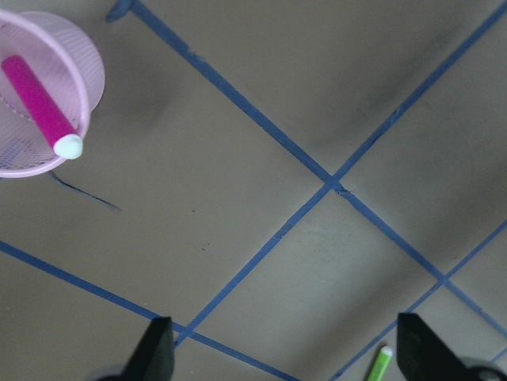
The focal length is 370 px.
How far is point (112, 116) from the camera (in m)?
0.306
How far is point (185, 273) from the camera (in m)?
0.392
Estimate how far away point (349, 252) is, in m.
0.430
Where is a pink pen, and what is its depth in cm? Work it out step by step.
Position in the image: (55, 127)
Opposite edges: (31, 115), (52, 100)
Size in the image = √((52 − 31)² + (115 − 100)²) = 26 px
True size ≈ 1.5 cm
Depth = focal length × true size ÷ size in the image = 370 × 1.5 ÷ 26 = 21.3 cm
